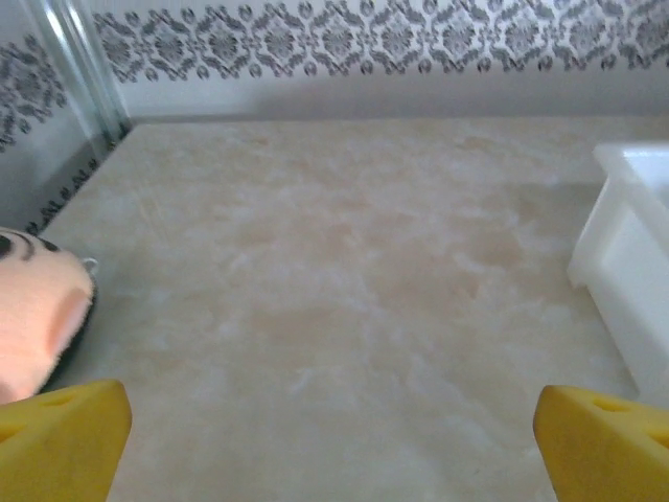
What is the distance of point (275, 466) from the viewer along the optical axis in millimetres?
189

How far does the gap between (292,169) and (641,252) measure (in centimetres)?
26.7

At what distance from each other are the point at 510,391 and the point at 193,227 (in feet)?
0.805

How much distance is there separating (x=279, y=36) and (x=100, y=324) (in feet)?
1.061

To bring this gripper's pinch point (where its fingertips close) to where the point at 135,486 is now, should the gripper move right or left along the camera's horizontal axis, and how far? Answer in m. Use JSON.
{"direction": "left", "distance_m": 0.089}

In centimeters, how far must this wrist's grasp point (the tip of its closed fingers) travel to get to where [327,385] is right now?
12.8

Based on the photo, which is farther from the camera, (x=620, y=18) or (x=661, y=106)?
(x=661, y=106)

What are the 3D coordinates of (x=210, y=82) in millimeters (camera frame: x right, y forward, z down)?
(-130, 453, -191)

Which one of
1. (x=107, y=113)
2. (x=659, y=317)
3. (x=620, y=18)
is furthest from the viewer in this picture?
(x=107, y=113)

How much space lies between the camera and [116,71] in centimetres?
45.6

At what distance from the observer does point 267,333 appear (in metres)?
0.244

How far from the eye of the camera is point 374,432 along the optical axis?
0.198m

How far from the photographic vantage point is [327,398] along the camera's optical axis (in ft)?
0.695

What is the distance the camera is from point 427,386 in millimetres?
213

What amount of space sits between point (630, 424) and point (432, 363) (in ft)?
0.505

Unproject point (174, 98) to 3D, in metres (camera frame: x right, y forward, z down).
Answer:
(-0.176, 0.470, -0.179)

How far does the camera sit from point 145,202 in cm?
35.1

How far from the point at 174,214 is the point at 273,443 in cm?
21.1

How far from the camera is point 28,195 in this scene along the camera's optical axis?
1.270 feet

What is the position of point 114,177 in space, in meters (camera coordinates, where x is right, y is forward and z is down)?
(-0.201, 0.385, -0.073)

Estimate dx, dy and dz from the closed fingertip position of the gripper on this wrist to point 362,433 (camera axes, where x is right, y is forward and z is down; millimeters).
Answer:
(16, 104, 52)

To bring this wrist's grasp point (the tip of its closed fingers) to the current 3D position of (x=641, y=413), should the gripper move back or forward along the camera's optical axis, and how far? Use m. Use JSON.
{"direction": "back", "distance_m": 0.018}

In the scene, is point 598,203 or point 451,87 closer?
point 598,203

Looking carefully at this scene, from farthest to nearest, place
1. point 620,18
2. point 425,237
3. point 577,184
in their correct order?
point 620,18
point 577,184
point 425,237

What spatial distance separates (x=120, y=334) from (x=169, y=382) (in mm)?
52

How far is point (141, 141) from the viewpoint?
1.422ft

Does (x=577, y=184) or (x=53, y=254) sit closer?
(x=53, y=254)
